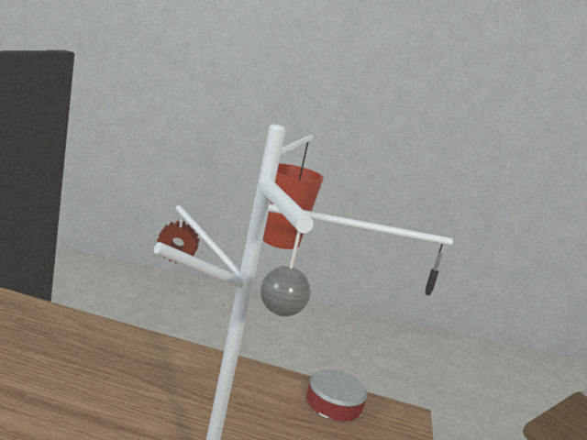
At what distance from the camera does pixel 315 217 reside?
0.56 metres

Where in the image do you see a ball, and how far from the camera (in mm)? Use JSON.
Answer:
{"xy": [285, 291], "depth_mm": 453}

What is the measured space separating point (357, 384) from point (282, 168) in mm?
359

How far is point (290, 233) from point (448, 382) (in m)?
2.26

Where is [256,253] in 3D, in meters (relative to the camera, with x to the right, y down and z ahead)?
(-0.035, 0.032, 0.564)

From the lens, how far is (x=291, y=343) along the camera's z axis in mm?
2747

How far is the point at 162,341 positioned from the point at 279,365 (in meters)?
1.68

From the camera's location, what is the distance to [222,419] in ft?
2.04

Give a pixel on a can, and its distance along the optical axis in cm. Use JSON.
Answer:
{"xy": [336, 395], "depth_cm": 83.6}

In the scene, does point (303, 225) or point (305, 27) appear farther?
point (305, 27)

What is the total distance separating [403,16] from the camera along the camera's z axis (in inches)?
108.22

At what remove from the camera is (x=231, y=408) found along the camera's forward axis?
81.6 centimetres

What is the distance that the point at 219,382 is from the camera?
1.999 feet

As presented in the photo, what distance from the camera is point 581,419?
176.7 centimetres

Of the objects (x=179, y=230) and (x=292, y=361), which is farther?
(x=292, y=361)

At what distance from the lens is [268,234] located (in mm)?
694

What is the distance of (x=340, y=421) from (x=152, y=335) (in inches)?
12.78

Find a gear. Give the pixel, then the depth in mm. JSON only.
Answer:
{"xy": [182, 234], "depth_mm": 625}

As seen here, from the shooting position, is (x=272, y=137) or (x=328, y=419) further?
(x=328, y=419)

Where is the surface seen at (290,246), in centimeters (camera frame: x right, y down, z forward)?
(-0.4, 3.0, 69.5)
